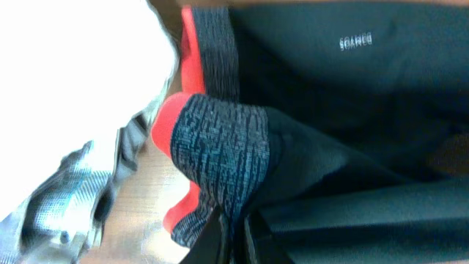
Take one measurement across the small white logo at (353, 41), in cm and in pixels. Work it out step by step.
Actual span ≈ 3.3 cm
Endpoints: (340, 44), (372, 38)
Apparent span = √((372 − 340)² + (44 − 38)²) = 33 px
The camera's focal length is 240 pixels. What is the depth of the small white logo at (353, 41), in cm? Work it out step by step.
Depth = focal length × actual span ÷ apparent span = 240 × 3.3 ÷ 33 = 24.0 cm
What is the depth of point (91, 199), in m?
0.18
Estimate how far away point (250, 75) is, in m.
0.25
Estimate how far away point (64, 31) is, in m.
0.15
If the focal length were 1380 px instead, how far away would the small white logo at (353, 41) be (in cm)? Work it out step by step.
Depth = focal length × actual span ÷ apparent span = 1380 × 3.3 ÷ 33 = 138.0 cm
